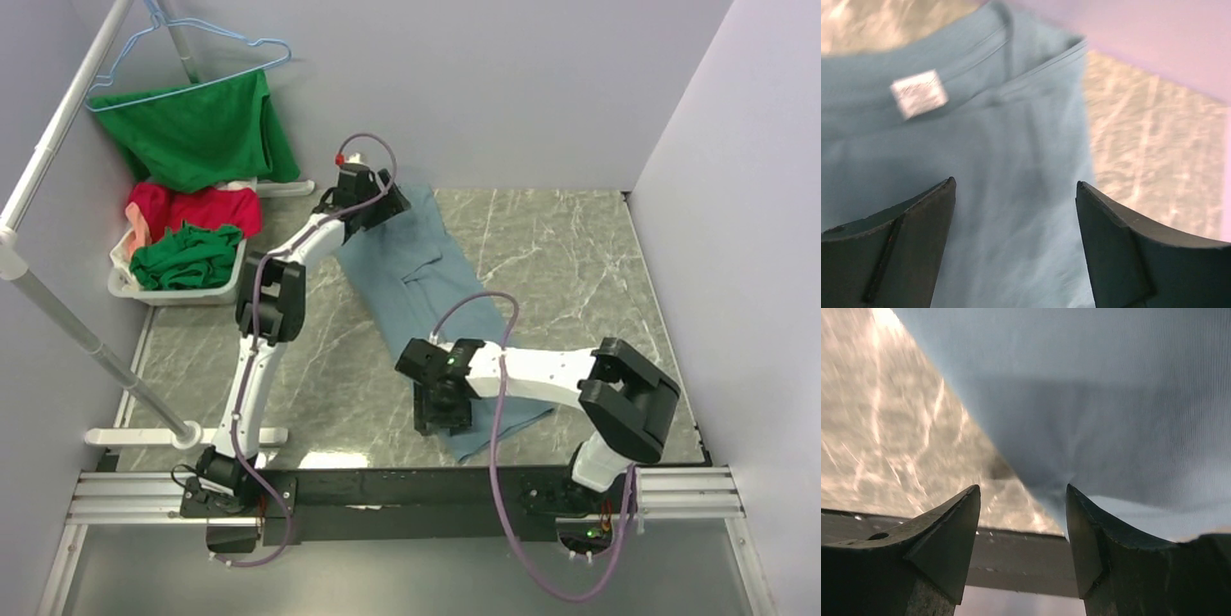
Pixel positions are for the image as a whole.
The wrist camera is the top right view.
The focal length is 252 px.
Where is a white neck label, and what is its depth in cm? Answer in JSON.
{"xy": [918, 94], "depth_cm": 15.3}
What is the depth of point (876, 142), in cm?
14.0
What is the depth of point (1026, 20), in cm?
19.9
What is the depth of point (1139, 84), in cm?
31.0
